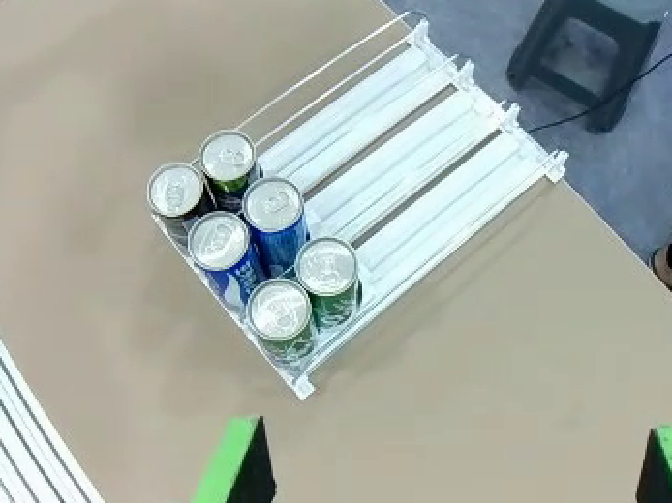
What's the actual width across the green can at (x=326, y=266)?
approximately 4.4 centimetres
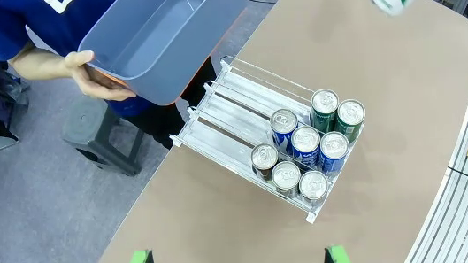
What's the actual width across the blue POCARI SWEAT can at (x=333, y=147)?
approximately 4.8 centimetres
